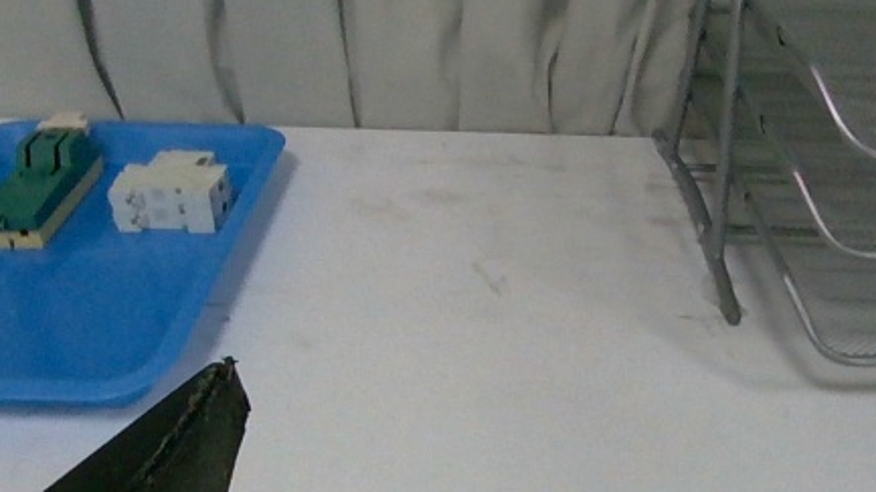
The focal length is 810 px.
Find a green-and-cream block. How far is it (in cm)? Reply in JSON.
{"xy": [35, 183], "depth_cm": 58.1}
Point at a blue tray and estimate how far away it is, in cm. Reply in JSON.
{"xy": [39, 290], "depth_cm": 53.1}
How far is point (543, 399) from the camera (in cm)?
46.0
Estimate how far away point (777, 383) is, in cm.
47.6
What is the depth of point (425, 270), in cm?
56.5
